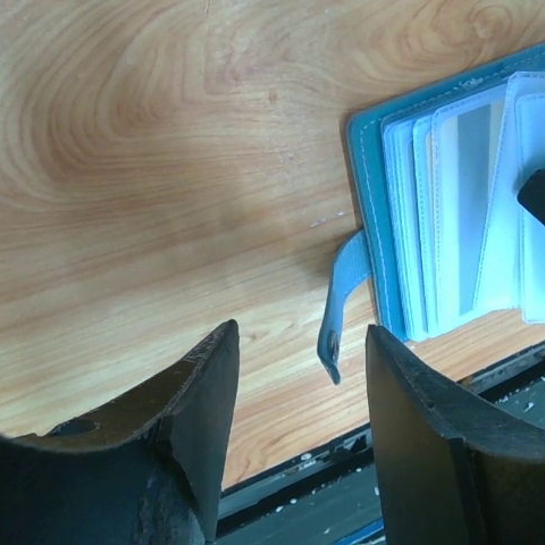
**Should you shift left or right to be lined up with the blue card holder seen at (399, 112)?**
right

